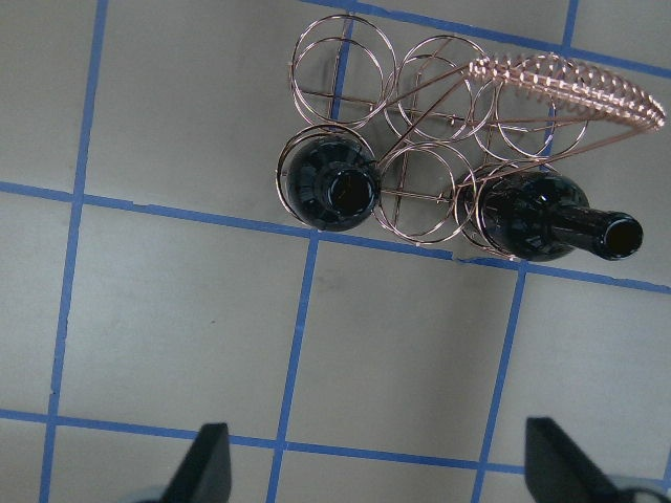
1. The point at (630, 286) — depth?
Options: 13.3 inches | 22.0 inches
22.0 inches
2. Check if the point at (150, 72) is closer to camera than the point at (597, 486).
Options: Yes | No
No
3. Work out how far the point at (597, 486) is from the point at (630, 286).
Options: 6.6 inches | 11.7 inches | 20.7 inches | 3.7 inches
20.7 inches
4. Tell me the distance between the point at (476, 302) and the point at (150, 72).
Options: 8.5 inches | 16.5 inches
16.5 inches
5. What's the distance from my viewpoint to the point at (476, 302)?
Options: 10.4 inches | 5.1 inches | 21.3 inches
21.3 inches
6. how much deeper in the frame is the point at (597, 334) than the point at (171, 92)
Options: 2.0 inches | 2.9 inches | 1.4 inches
2.9 inches
7. Camera distance of the point at (650, 63)?
Options: 20.9 inches | 94.7 inches | 201.4 inches | 44.5 inches
20.9 inches
